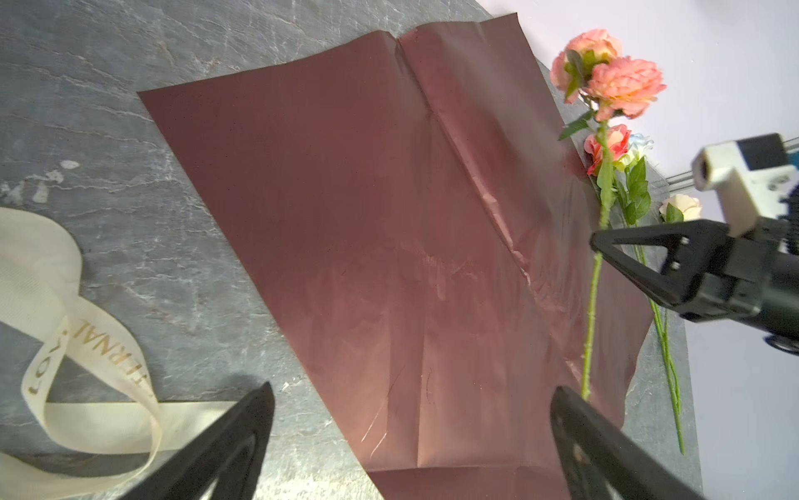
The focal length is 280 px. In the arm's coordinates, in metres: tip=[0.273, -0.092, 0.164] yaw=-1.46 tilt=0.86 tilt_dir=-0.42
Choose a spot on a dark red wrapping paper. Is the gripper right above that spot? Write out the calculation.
Dark red wrapping paper: pixel (398, 195)
Going straight down, the gripper lands at: (302, 359)
Gap right in the picture ~ 0.082 m
Gap up in the picture ~ 0.145 m
Picture right, in the arm's axes = (cos(yaw), sin(yaw)) = (cos(-1.46), sin(-1.46)) = (0.111, -0.994)
Picture up, in the arm's axes = (-sin(yaw), cos(yaw)) = (0.994, 0.111)
Move = gap right * picture right + gap up * picture up = 0.082 * (0.111, -0.994) + 0.145 * (0.994, 0.111) = (0.153, -0.065) m
Target = tip + move = (0.273, -0.092) + (0.153, -0.065) = (0.426, -0.157) m
Length of the move = sqrt(0.153**2 + (-0.065)**2) = 0.166 m
Lined up (within 0.02 m)? 0.166 >= 0.02, so no
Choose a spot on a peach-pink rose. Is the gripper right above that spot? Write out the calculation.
Peach-pink rose: pixel (625, 84)
Going straight down, the gripper lands at: (302, 359)
Gap right in the picture ~ 0.253 m
Gap up in the picture ~ 0.236 m
Picture right, in the arm's axes = (cos(yaw), sin(yaw)) = (cos(-1.46), sin(-1.46)) = (0.111, -0.994)
Picture up, in the arm's axes = (-sin(yaw), cos(yaw)) = (0.994, 0.111)
Move = gap right * picture right + gap up * picture up = 0.253 * (0.111, -0.994) + 0.236 * (0.994, 0.111) = (0.263, -0.225) m
Target = tip + move = (0.273, -0.092) + (0.263, -0.225) = (0.536, -0.317) m
Length of the move = sqrt(0.263**2 + (-0.225)**2) = 0.346 m
Lined up (within 0.02 m)? 0.346 >= 0.02, so no
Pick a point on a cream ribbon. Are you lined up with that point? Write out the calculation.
Cream ribbon: pixel (101, 342)
Going straight down, the gripper lands at: (302, 359)
Gap right in the picture ~ -0.115 m
Gap up in the picture ~ 0.016 m
Picture right, in the arm's axes = (cos(yaw), sin(yaw)) = (cos(-1.46), sin(-1.46)) = (0.111, -0.994)
Picture up, in the arm's axes = (-sin(yaw), cos(yaw)) = (0.994, 0.111)
Move = gap right * picture right + gap up * picture up = -0.115 * (0.111, -0.994) + 0.016 * (0.994, 0.111) = (0.003, 0.116) m
Target = tip + move = (0.273, -0.092) + (0.003, 0.116) = (0.276, 0.024) m
Length of the move = sqrt(0.003**2 + 0.116**2) = 0.116 m
Lined up (within 0.02 m)? 0.116 >= 0.02, so no
